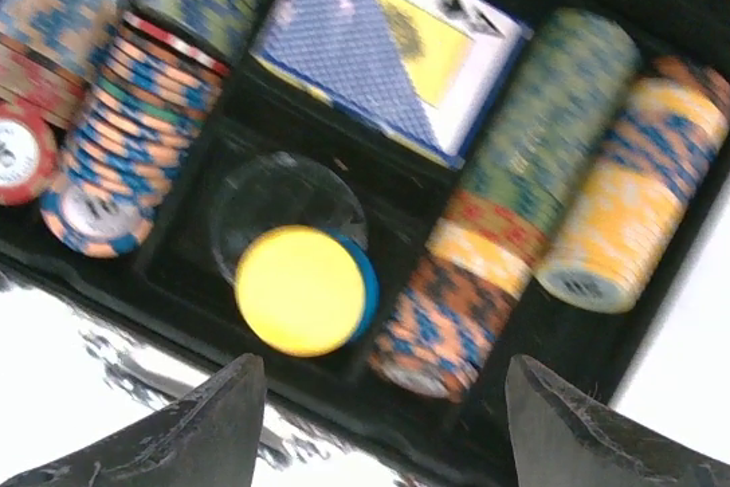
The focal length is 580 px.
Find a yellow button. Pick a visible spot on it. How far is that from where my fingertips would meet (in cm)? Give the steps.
Where the fingertips would meet: pixel (386, 365), depth ~ 14.9 cm
Yellow button: pixel (298, 285), depth ~ 23.1 cm
Forward = object depth - fingertip depth = 23.1 - 14.9 = 8.2 cm
Right of the fingertips ~ -3.6 cm
Down from the fingertips ~ -2.3 cm
Distance = sqrt(forward**2 + right**2 + down**2) = sqrt(8.2**2 + (-3.6)**2 + (-2.3)**2) = 9.2 cm
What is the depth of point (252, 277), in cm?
23.1
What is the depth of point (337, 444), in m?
0.230
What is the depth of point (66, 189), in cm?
22.7
